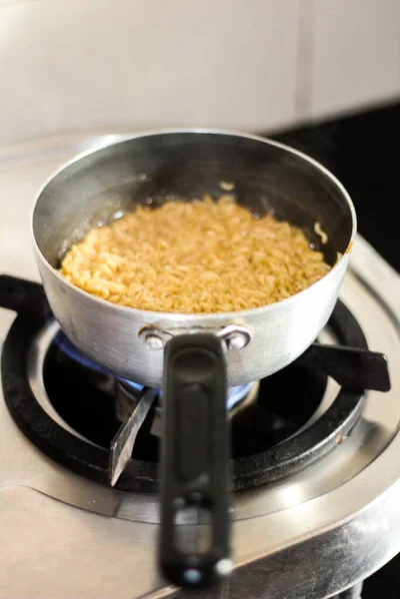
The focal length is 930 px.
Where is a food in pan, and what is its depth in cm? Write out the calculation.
Position in the image: (194, 258)
Edges: (62, 262), (322, 258)
Apparent span = sqrt((322 - 62)^2 + (262 - 258)^2) = 260 px
Physical span ≈ 16.1 cm
Depth = focal length * physical span / apparent span = 930 * 16.1 / 260 = 57.6 cm
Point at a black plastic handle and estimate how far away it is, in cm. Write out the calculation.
Position in the image: (195, 463)
Edges: (195, 335), (195, 587)
Apparent span = 587 - 335 = 252 px
Physical span ≈ 10.7 cm
Depth = focal length * physical span / apparent span = 930 * 10.7 / 252 = 39.5 cm
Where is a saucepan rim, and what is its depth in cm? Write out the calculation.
Position in the image: (195, 316)
Edges: (33, 236), (354, 230)
Apparent span = sqrt((354 - 33)^2 + (236 - 230)^2) = 321 px
Physical span ≈ 15.1 cm
Depth = focal length * physical span / apparent span = 930 * 15.1 / 321 = 43.7 cm
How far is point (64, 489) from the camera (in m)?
0.48
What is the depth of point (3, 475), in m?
0.49
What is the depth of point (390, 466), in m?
0.49
